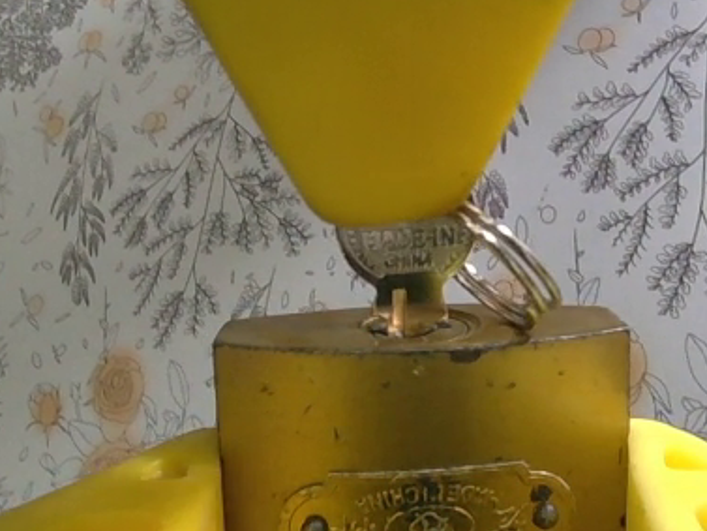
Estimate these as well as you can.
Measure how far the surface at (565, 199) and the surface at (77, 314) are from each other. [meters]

0.220 meters

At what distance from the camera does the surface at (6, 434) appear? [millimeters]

342 millimeters

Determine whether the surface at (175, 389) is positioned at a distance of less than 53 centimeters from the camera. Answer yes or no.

yes

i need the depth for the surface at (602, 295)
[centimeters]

24.3 centimeters

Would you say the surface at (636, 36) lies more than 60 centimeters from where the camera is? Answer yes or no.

no

